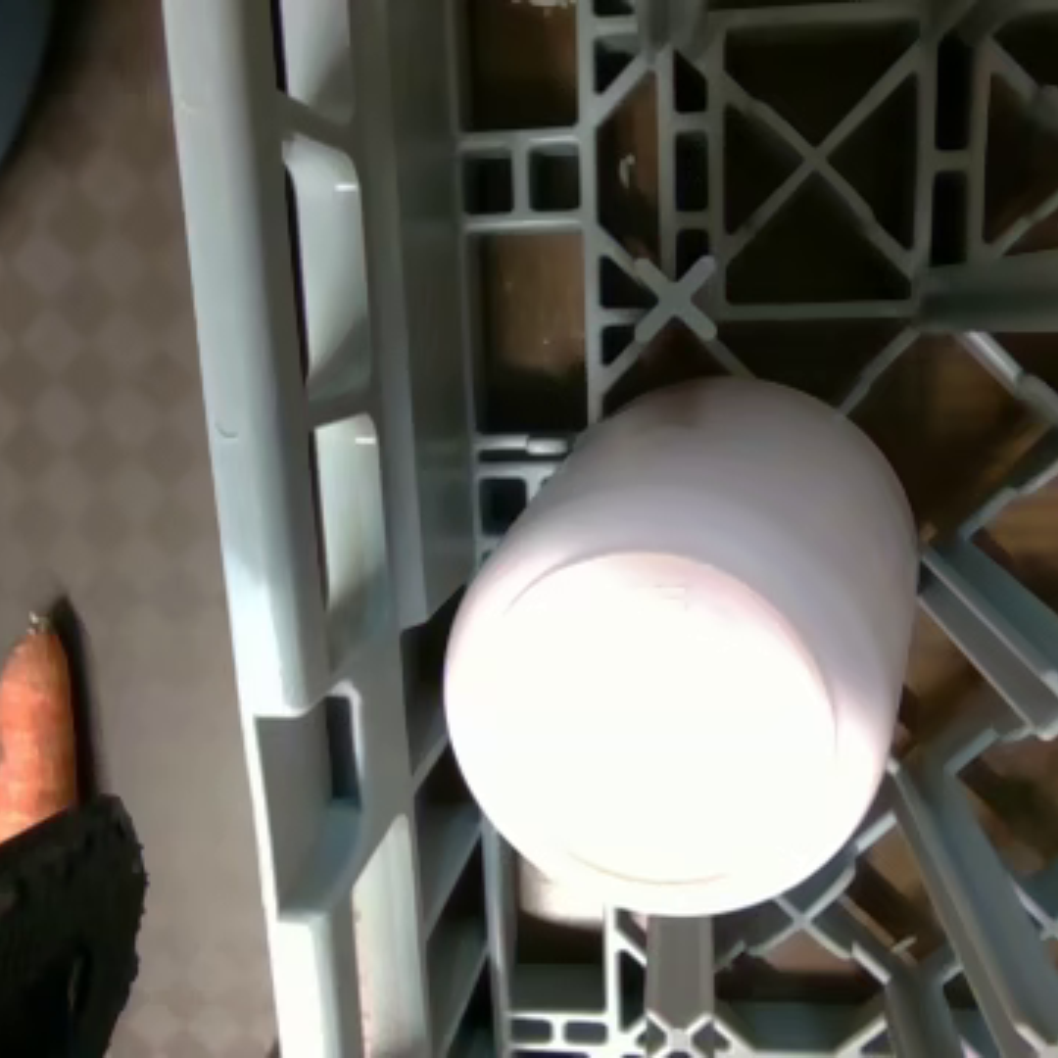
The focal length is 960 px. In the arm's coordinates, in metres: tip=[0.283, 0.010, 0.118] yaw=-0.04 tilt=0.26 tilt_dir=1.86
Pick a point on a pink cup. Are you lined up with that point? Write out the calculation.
Pink cup: at (677, 636)
Where the gripper would land: (598, 775)
Error right in the image: about 0.009 m
Error up in the image: about 0.019 m
Image right, in the arm's axes = (cos(yaw), sin(yaw)) = (cos(-0.04), sin(-0.04)) = (0.999, -0.040)
Image up, in the arm's axes = (-sin(yaw), cos(yaw)) = (0.040, 0.999)
Move = error right * image right + error up * image up = 0.009 * (0.999, -0.040) + 0.019 * (0.040, 0.999) = (0.010, 0.019) m
Target = tip + move = (0.283, 0.010) + (0.010, 0.019) = (0.293, 0.029) m
Length of the move = sqrt(0.010^2 + 0.019^2) = 0.021 m
Lined up (within 0.02 m)? 0.021 >= 0.02, so no
